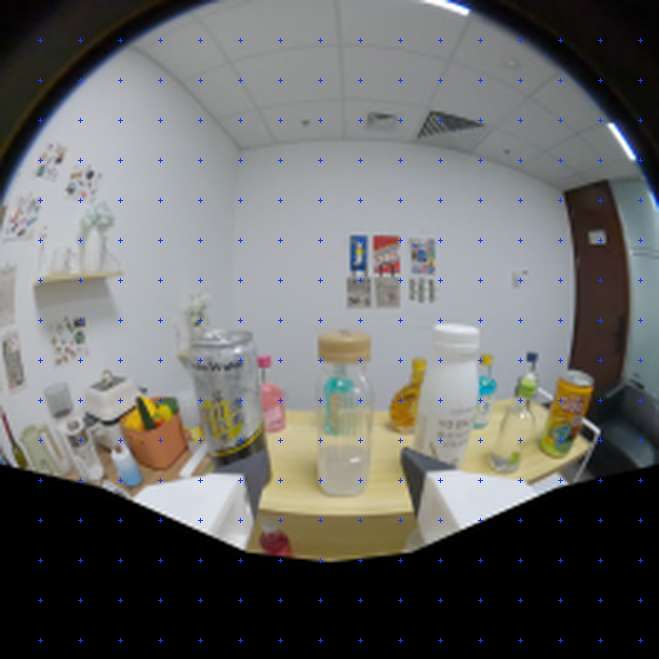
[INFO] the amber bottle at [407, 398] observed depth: 11.5 inches.
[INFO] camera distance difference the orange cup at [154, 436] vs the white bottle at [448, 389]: 14.4 inches.
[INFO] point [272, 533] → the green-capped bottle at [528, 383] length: 12.8 inches.
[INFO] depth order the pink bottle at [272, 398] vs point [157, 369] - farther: Point [157, 369].
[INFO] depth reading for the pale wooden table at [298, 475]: 8.9 inches.
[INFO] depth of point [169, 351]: 46.3 inches.
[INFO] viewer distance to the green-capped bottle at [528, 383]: 7.1 inches.
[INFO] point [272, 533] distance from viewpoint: 9.1 inches.
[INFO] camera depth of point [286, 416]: 13.9 inches.
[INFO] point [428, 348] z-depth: 79.2 inches.
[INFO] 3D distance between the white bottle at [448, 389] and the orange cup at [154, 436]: 28.6 inches.
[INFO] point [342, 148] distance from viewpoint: 69.8 inches.
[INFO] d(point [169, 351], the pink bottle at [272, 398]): 46.1 inches.
